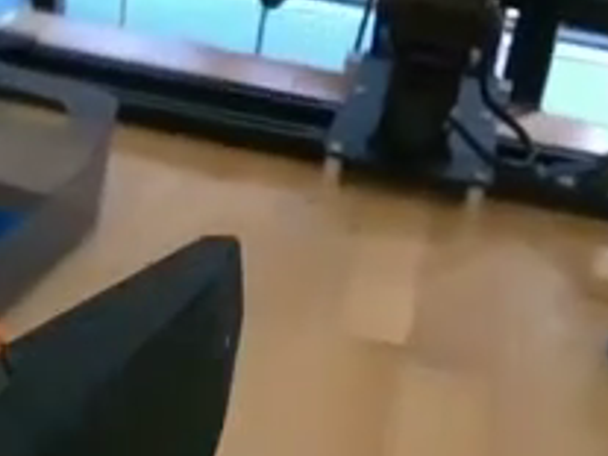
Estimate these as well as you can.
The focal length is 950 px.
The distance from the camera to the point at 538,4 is 100.2 cm.
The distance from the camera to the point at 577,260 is 65.0 cm.
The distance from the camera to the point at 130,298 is 9.0 cm.
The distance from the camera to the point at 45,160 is 62.4 cm.
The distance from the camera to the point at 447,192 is 69.7 cm.
